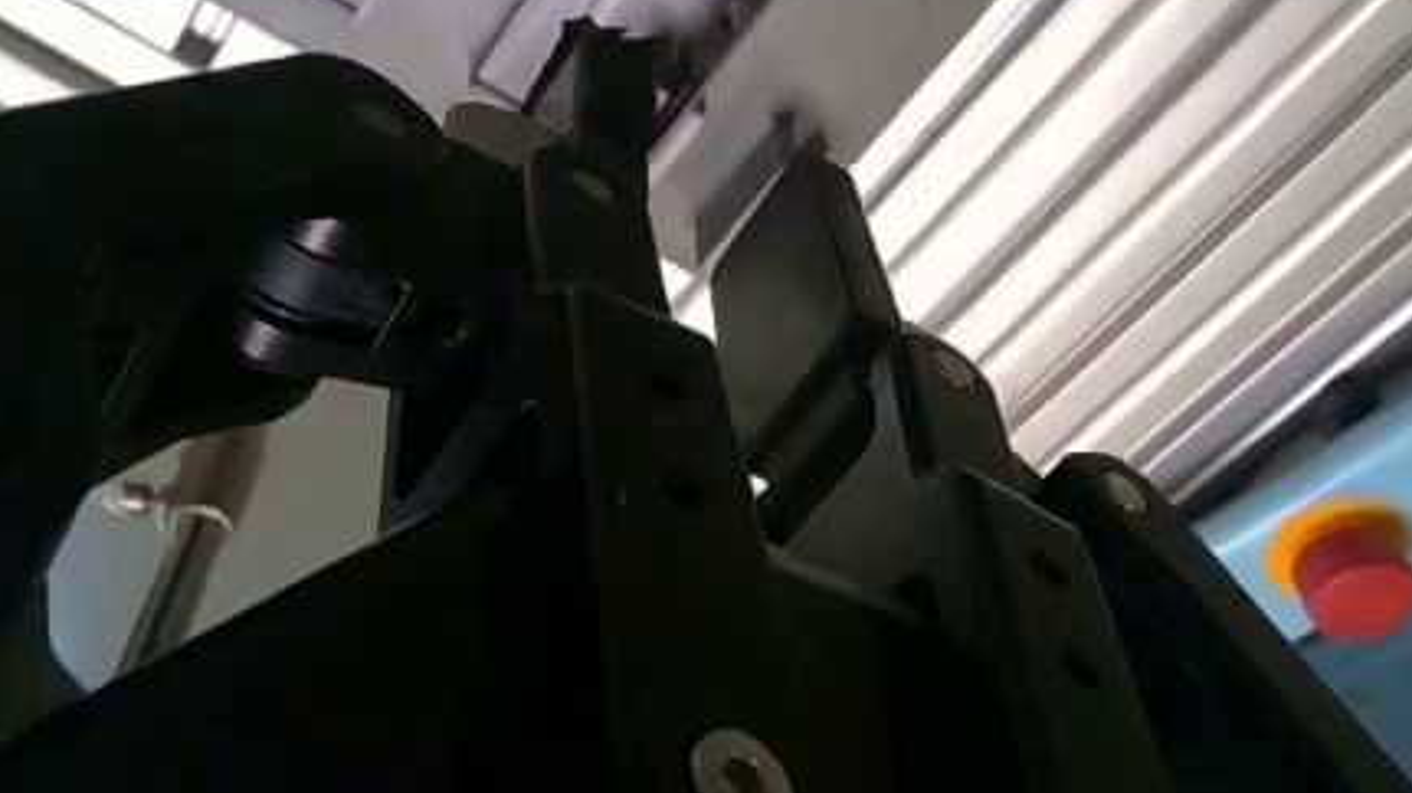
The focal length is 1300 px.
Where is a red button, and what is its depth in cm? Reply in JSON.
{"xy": [1354, 578], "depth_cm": 32.7}
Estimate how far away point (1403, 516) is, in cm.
33.9
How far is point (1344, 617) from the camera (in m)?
0.334
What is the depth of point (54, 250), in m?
0.079
